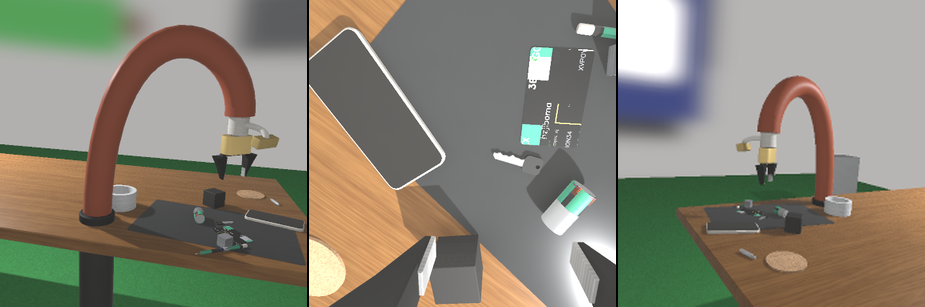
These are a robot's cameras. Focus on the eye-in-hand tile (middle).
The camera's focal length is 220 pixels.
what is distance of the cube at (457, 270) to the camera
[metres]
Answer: 0.208 metres
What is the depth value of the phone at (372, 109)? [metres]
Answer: 0.213 metres
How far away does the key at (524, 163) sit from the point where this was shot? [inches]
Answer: 8.4 inches
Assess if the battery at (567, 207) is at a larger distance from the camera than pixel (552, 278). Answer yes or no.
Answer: no
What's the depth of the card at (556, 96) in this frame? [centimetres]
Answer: 19.3 centimetres
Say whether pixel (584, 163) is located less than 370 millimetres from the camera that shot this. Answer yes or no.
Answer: yes
